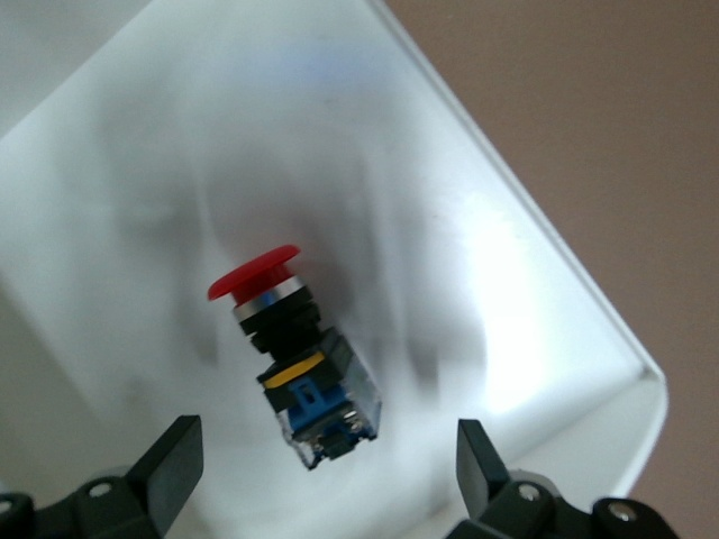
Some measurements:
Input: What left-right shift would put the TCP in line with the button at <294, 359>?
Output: 1.3 cm to the left.
